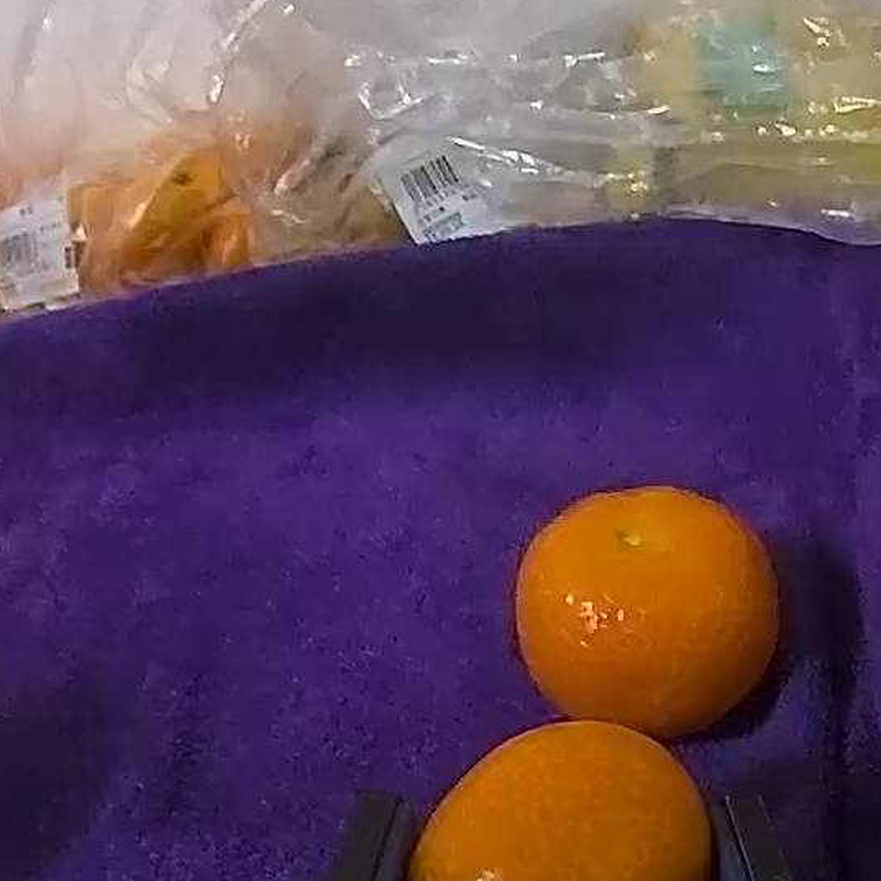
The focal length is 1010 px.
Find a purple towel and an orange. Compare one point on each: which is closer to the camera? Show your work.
Purple towel: pixel (297, 435), depth ≈ 23.6 cm
Orange: pixel (645, 607), depth ≈ 14.6 cm
Depths: 14.6 < 23.6
Answer: orange
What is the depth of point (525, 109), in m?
0.214
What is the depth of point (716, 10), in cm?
18.2
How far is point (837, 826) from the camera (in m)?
0.136
